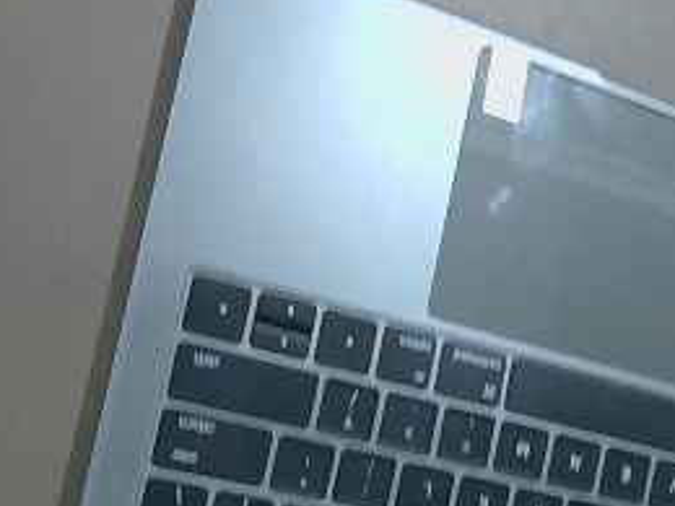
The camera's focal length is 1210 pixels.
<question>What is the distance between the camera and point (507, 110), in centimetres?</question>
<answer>That's 37.4cm.</answer>
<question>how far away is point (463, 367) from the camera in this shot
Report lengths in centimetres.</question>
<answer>That's 35.9cm.</answer>
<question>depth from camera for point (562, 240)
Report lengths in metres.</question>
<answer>Somewhere near 0.376m.</answer>
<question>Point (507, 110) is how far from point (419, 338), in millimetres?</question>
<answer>My estimate is 77mm.</answer>
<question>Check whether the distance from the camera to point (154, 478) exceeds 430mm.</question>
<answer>nope</answer>
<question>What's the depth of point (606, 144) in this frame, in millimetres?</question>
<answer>About 385mm.</answer>
